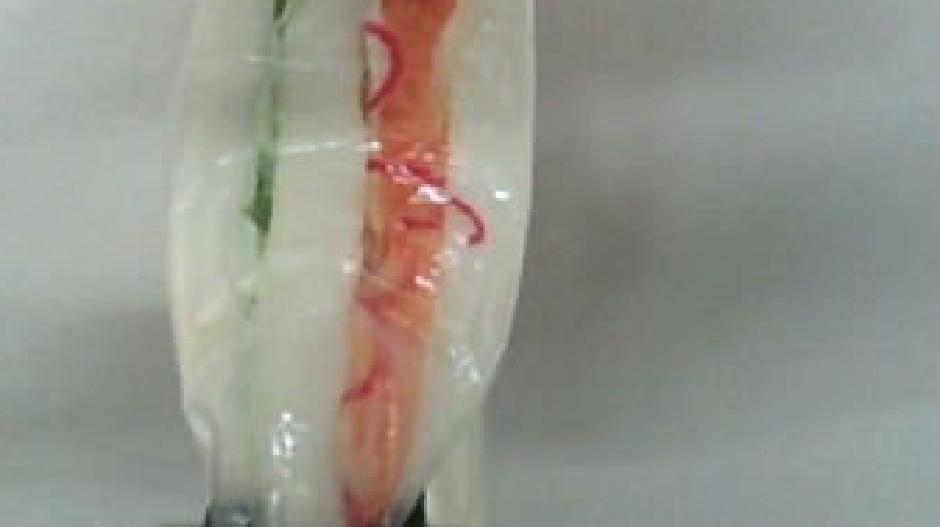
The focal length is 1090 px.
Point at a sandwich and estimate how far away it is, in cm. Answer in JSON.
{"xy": [355, 151], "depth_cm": 14.9}
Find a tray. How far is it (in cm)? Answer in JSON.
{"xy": [910, 9], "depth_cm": 23.9}
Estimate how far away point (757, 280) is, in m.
0.255
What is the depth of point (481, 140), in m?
0.151
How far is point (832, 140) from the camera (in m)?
0.246
